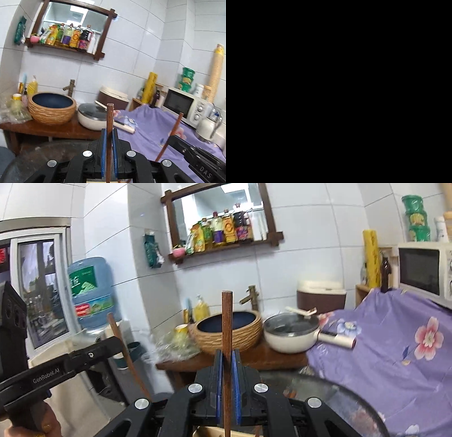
distance camera the dark wooden chopstick seen at (109,118) -> 129 mm
The wooden counter seen at (48,129) or the lidded pan seen at (93,116), which one's closer? -> the wooden counter
Find the distance between the microwave seen at (183,105) and the camera. -> 870 mm
What is the Euclidean distance between the woven basin seen at (52,109) and the microwave seen at (183,105)? -> 1023 mm
i need the depth for the woven basin seen at (52,109) -> 634 mm
Which lies at a shorter distance from the camera: the spot at (178,45) or the spot at (192,101)? -> the spot at (192,101)
